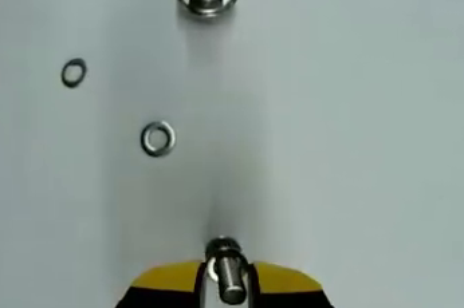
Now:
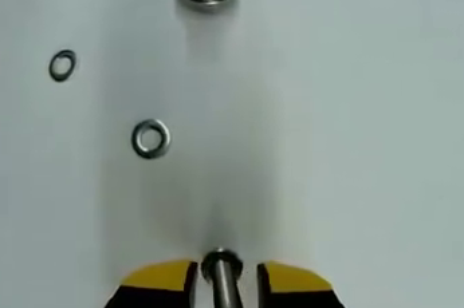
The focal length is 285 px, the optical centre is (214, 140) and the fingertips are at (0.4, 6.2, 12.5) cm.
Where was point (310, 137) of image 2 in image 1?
[301, 137]
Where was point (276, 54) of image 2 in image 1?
[270, 60]
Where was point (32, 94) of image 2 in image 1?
[44, 99]
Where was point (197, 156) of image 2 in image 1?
[201, 155]
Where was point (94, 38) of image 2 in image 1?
[100, 45]
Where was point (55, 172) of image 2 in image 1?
[67, 172]
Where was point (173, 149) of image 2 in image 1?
[178, 148]
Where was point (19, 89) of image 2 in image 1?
[30, 94]
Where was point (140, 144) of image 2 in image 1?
[147, 144]
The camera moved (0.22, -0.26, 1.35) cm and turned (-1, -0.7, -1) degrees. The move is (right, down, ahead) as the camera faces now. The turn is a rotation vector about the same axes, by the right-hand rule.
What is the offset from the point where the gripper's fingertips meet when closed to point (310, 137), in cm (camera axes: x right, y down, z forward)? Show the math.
Same point in image 1: (301, 137)
Lens distortion: small
With the camera's turn undone = (301, 137) rotated by (1, 0.7, 1) degrees = (305, 134)
Shift in x = 305 - 310 = -5 px, too small to triangulate
Estimated depth: about 14.1 cm
Right of the camera: about 4.9 cm
Down from the camera: about -0.1 cm
From the fingertips = (right, down, depth) - fingertips = (4.9, -0.1, 14.1) - (0.4, 6.2, 12.5) = (4.5, -6.3, 1.6) cm
Between the fingers? no
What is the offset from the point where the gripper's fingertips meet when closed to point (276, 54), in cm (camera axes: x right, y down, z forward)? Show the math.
Same point in image 1: (270, 60)
Lens distortion: small
With the camera's turn undone = (270, 60) rotated by (1, 0.7, 1) degrees = (275, 55)
Shift in x = 275 - 276 = -1 px, too small to triangulate
Estimated depth: about 14.5 cm
Right of the camera: about 3.3 cm
Down from the camera: about -4.6 cm
From the fingertips = (right, down, depth) - fingertips = (3.3, -4.6, 14.5) - (0.4, 6.2, 12.5) = (2.9, -10.8, 2.0) cm
Between the fingers? no
